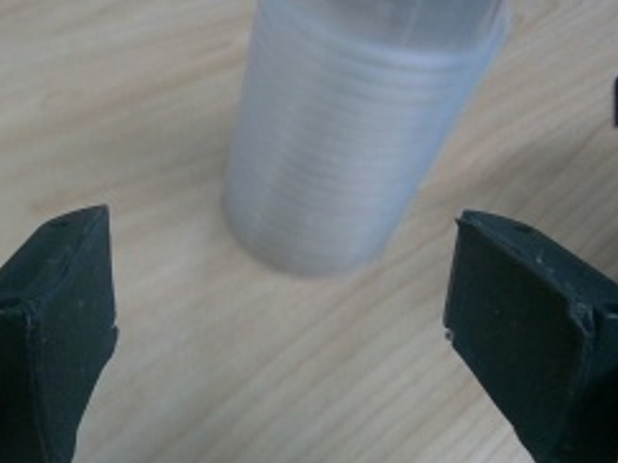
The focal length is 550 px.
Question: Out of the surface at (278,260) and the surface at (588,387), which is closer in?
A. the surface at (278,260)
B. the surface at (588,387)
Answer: B. the surface at (588,387)

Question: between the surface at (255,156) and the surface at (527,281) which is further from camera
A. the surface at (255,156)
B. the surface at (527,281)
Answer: A. the surface at (255,156)

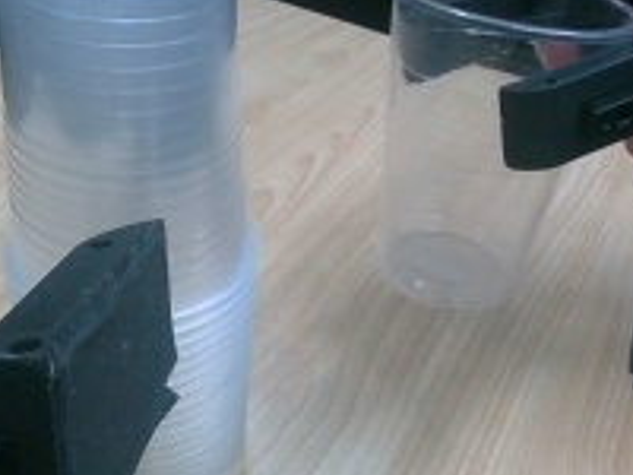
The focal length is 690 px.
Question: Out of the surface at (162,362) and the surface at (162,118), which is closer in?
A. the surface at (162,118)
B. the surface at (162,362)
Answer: B. the surface at (162,362)

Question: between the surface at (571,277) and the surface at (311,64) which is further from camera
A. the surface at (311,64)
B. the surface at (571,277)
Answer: A. the surface at (311,64)

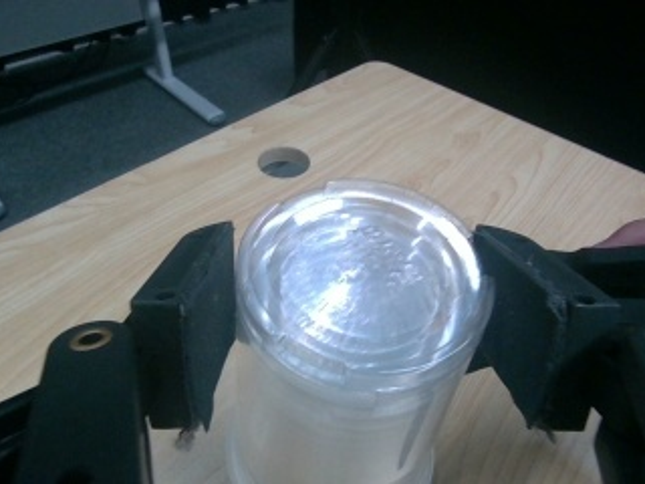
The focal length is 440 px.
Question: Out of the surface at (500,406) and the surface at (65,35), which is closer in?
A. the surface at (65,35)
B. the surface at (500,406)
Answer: B. the surface at (500,406)

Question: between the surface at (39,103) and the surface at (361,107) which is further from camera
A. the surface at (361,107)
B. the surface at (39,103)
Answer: B. the surface at (39,103)

